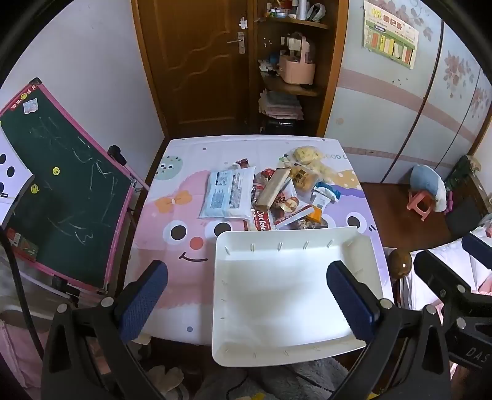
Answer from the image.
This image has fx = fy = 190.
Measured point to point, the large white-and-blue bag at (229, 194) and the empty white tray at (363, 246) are 13 inches apart.
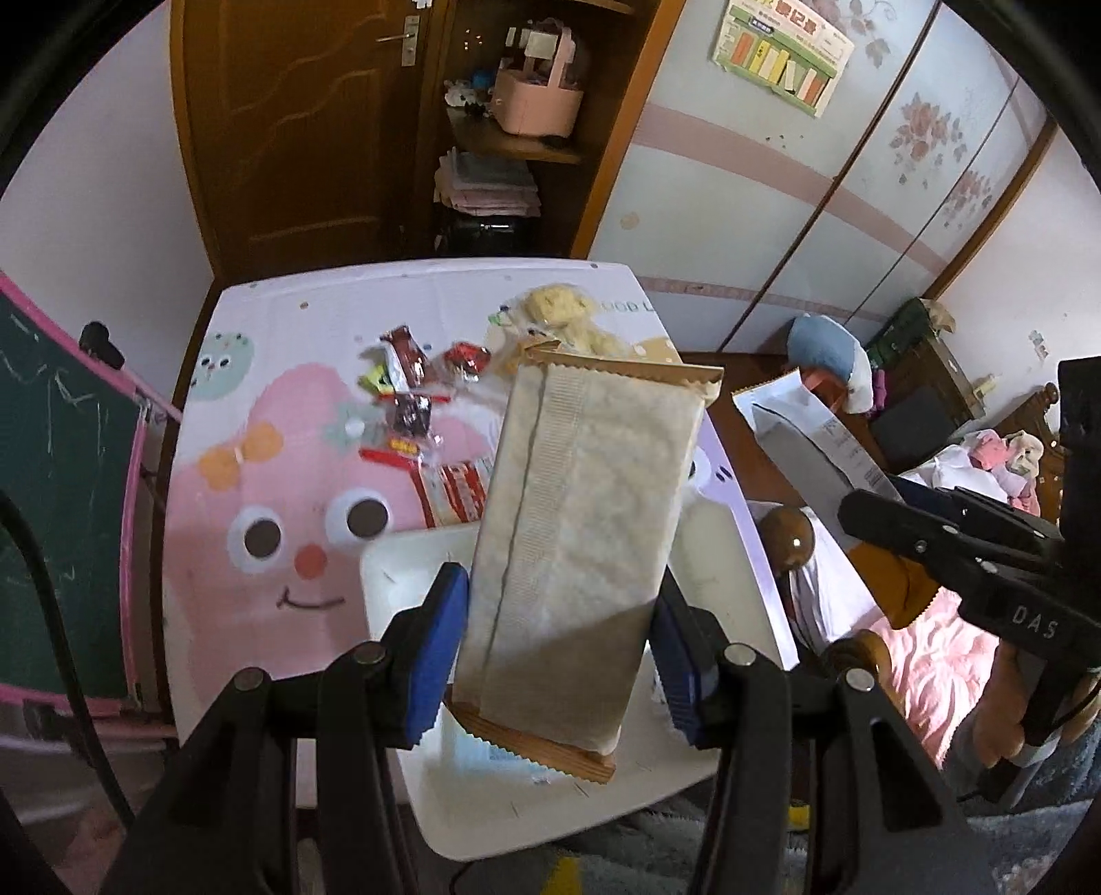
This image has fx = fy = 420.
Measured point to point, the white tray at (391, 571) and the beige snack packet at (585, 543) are 11 inches apart.
